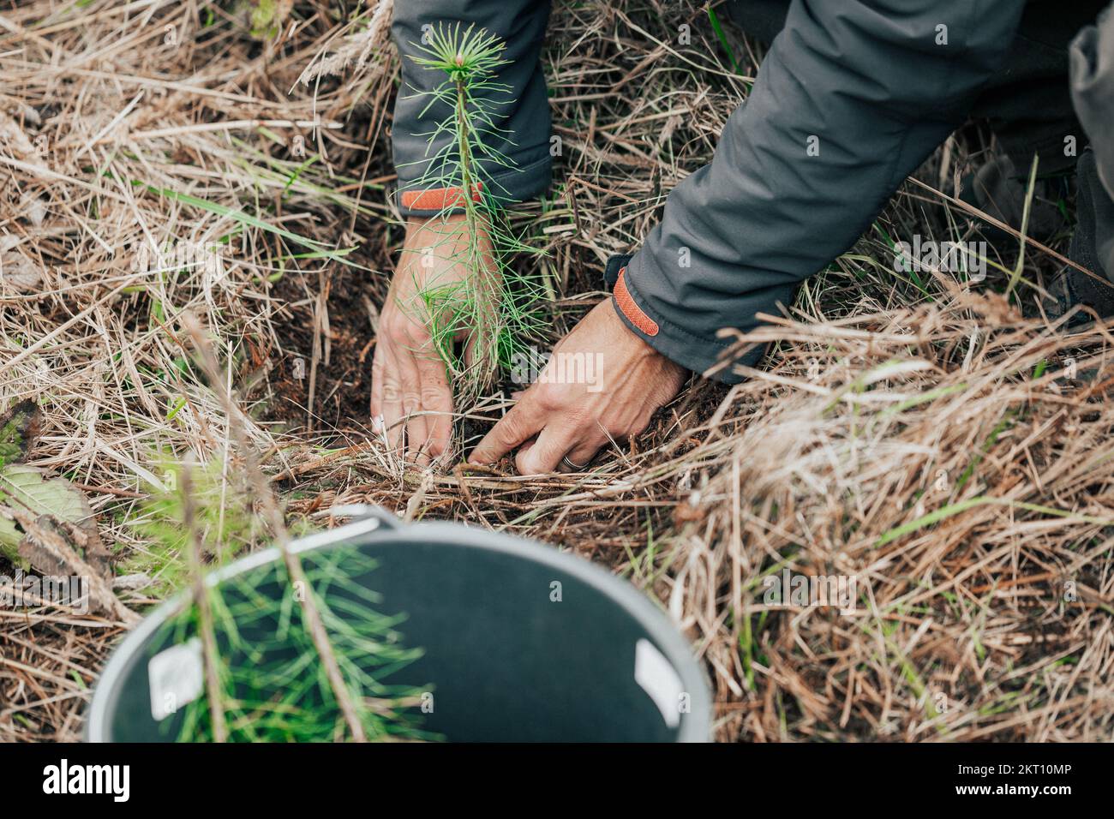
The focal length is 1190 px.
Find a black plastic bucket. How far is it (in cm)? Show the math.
Location: (478, 641)
Opposite edges: (134, 632), (687, 649)
Apparent size = √((687 − 134)² + (649 − 632)²) = 553 px
Actual size ≈ 27.1 cm
Depth = focal length × actual size ÷ apparent size = 1190 × 27.1 ÷ 553 = 58.3 cm
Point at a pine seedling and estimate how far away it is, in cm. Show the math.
Location: (483, 214)
Opposite edges: (457, 23), (483, 388)
Apparent size = √((483 − 457)² + (388 − 23)²) = 366 px
Actual size ≈ 25.9 cm
Depth = focal length × actual size ÷ apparent size = 1190 × 25.9 ÷ 366 = 84.2 cm
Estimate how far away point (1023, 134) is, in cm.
86.9
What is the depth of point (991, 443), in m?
0.686
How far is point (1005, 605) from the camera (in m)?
0.670
